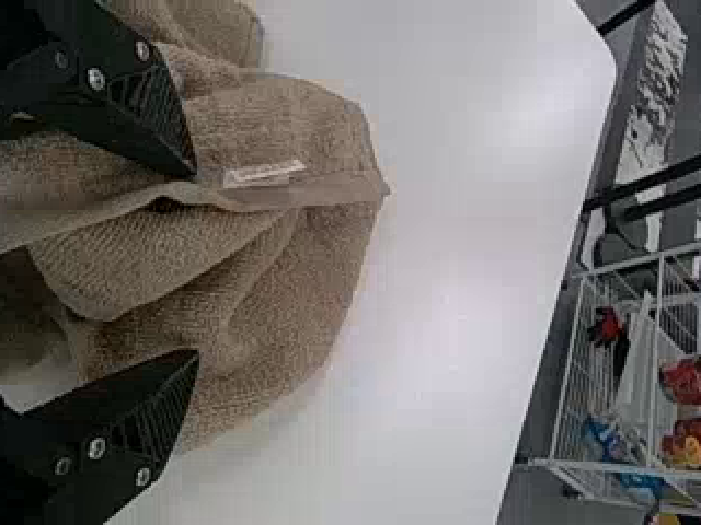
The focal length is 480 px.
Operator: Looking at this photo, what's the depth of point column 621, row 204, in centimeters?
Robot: 212.2cm
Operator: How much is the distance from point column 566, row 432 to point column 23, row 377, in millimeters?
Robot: 1618mm
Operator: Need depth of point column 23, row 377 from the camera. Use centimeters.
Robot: 19.8cm
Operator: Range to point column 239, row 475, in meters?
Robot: 0.228m
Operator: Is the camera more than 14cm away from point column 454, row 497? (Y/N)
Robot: Y
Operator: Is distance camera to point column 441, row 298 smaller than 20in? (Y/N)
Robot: Y
